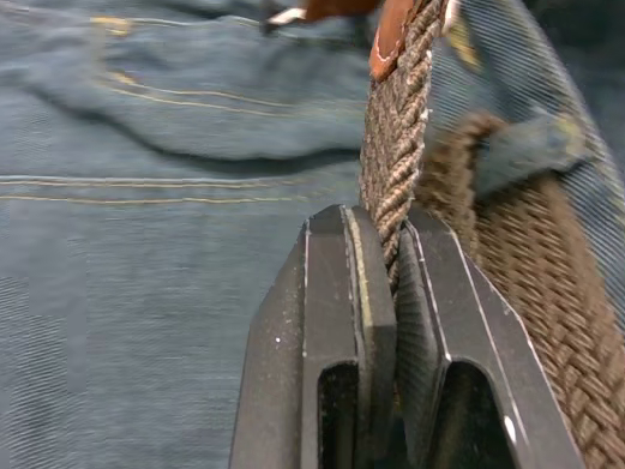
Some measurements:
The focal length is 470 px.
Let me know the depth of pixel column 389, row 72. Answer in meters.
I'd say 0.085m.
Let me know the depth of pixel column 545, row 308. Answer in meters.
I'd say 0.094m.
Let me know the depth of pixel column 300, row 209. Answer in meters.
I'd say 0.157m.
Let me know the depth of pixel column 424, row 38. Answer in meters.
I'd say 0.075m.
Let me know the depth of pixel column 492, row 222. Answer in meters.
I'd say 0.113m.
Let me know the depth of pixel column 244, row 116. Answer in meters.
I'd say 0.177m.
